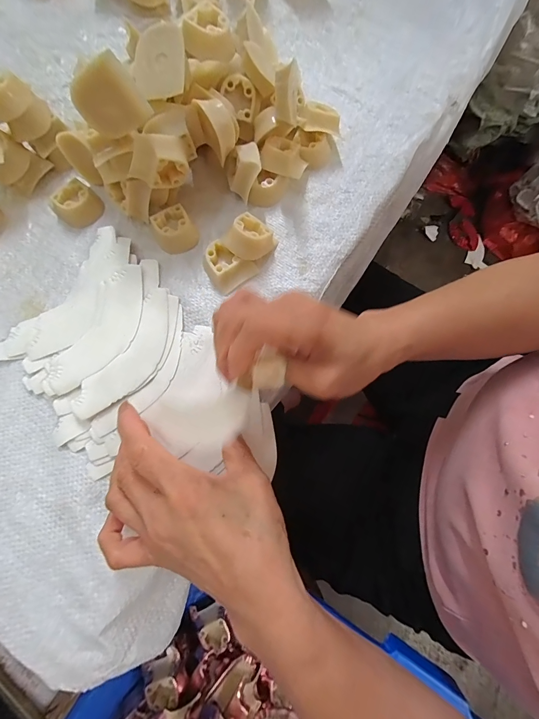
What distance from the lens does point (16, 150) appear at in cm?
29.1

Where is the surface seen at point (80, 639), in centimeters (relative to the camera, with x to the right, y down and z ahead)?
(-12.7, 18.8, 22.0)

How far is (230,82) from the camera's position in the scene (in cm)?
27.4

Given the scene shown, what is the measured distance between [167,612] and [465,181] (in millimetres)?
1395

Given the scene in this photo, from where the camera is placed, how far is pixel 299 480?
0.393 metres

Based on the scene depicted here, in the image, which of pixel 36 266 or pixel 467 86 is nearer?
pixel 36 266

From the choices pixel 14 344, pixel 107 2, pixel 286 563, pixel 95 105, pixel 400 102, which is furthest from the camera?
pixel 107 2

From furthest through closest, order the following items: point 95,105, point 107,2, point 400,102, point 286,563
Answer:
point 107,2, point 400,102, point 95,105, point 286,563

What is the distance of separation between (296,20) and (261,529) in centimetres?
50.7

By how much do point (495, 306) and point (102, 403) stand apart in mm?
298

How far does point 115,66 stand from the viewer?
20.7cm

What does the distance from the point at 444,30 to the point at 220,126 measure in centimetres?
32.2

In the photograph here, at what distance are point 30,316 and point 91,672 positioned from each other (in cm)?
26.8

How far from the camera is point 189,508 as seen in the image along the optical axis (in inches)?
7.02

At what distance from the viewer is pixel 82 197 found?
0.957ft

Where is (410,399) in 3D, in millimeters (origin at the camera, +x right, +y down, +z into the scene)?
(156, 44, 362)

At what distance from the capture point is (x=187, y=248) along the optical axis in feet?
0.974

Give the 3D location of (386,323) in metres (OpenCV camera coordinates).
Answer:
(0.079, -0.024, 0.221)

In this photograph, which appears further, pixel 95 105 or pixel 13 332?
pixel 13 332

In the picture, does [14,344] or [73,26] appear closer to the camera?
[14,344]

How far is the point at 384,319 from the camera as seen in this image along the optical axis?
8.81 inches

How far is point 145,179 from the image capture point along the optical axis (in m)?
0.261

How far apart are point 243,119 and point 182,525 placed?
31.8cm
